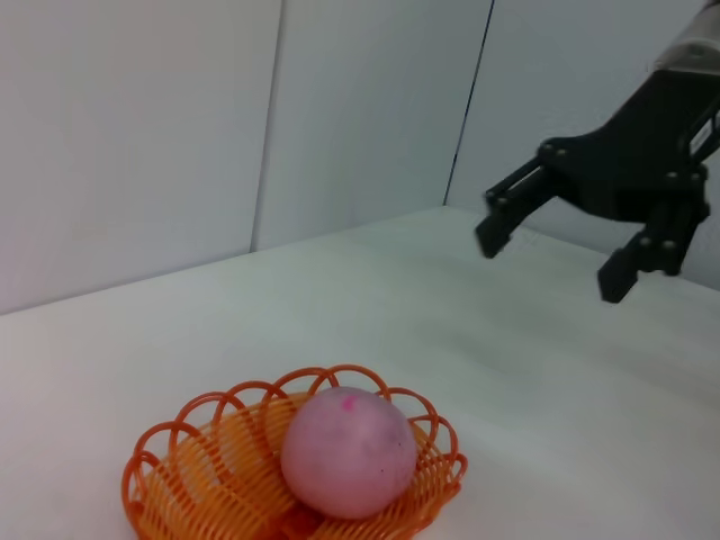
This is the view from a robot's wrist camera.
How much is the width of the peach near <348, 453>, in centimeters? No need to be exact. Roughly 6 centimeters
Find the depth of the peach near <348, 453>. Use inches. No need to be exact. Roughly 12 inches
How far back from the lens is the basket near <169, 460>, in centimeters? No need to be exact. Roughly 30 centimeters
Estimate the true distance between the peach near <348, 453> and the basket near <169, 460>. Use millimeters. Roughly 78 millimeters
